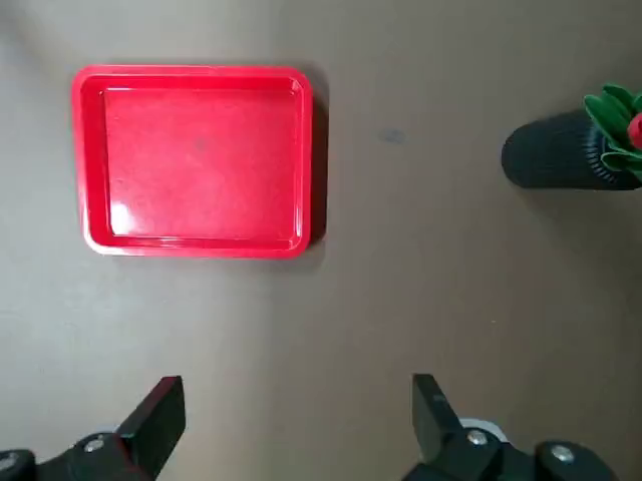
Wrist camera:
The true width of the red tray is 33.0 centimetres.
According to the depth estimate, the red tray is 56.9 centimetres from the camera.
